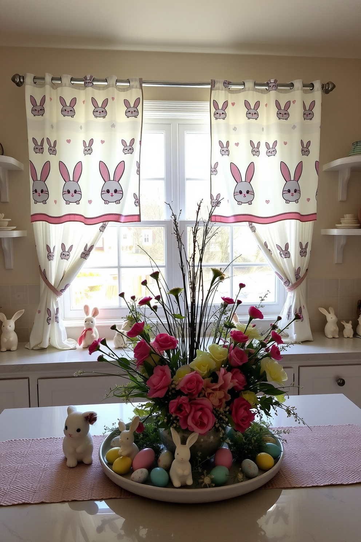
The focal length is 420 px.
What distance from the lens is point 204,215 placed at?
294 cm

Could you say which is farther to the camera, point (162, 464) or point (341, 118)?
point (341, 118)

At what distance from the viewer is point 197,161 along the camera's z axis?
292cm

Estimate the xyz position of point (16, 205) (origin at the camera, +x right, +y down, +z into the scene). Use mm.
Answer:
(-1077, -428, 2738)

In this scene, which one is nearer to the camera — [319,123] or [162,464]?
[162,464]

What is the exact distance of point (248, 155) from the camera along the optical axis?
108 inches

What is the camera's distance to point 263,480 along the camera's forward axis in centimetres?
103

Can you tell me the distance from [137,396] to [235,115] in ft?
7.11

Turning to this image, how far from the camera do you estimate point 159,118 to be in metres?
2.85

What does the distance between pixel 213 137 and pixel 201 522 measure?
2290 mm

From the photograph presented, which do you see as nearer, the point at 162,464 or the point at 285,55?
the point at 162,464

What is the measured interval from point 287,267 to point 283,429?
63.1 inches

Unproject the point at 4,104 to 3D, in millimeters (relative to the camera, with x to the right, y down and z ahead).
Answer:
(-1130, -1069, 2684)

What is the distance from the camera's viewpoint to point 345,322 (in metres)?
3.02

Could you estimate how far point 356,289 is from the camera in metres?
3.03

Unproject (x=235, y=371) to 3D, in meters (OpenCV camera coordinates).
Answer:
(0.14, 0.25, 1.03)

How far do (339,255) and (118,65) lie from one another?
199 cm

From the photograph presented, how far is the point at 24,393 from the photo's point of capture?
2.37 metres

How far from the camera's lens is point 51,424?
1411 mm

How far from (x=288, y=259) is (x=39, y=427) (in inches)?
76.3

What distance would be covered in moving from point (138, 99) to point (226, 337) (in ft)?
6.54
